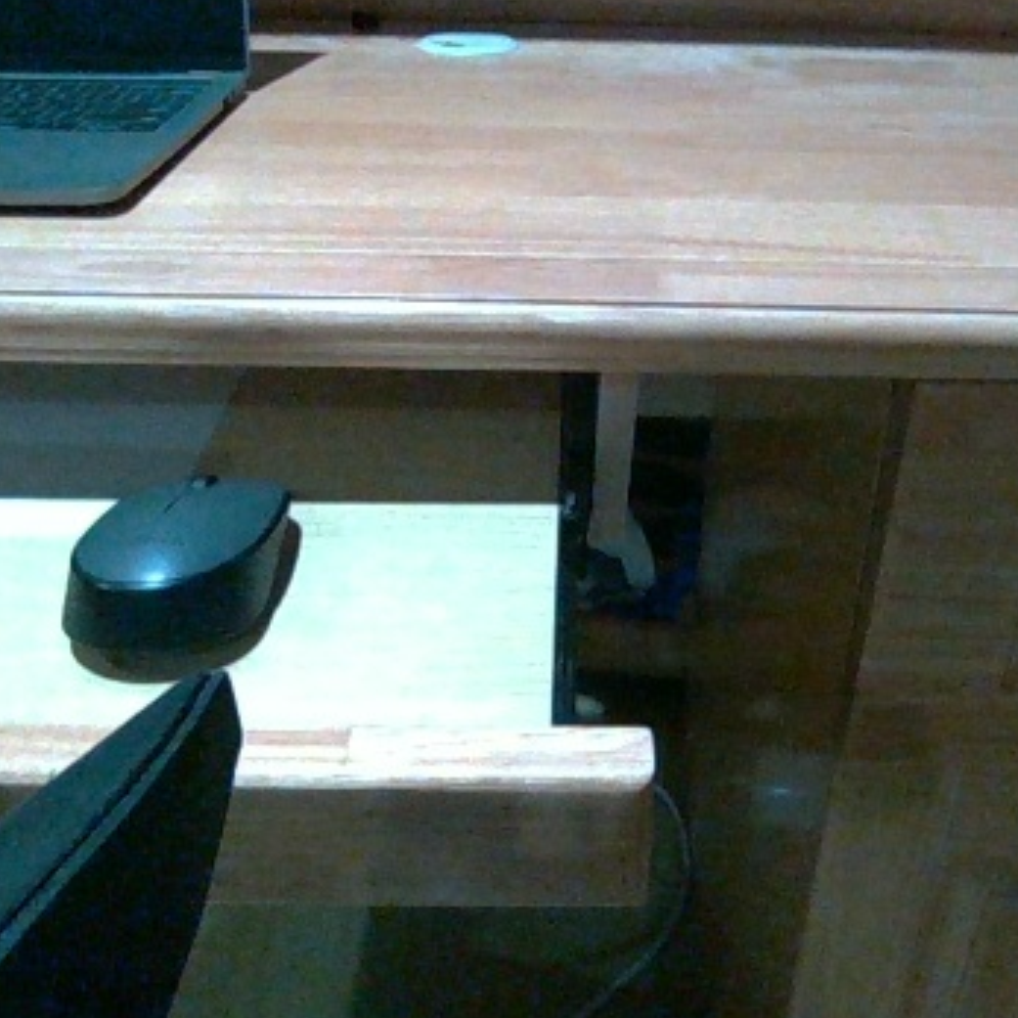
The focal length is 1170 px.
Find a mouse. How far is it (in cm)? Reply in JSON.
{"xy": [171, 570], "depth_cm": 34.1}
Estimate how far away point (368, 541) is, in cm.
39.8
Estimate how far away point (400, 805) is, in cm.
27.8
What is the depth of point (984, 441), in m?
0.41
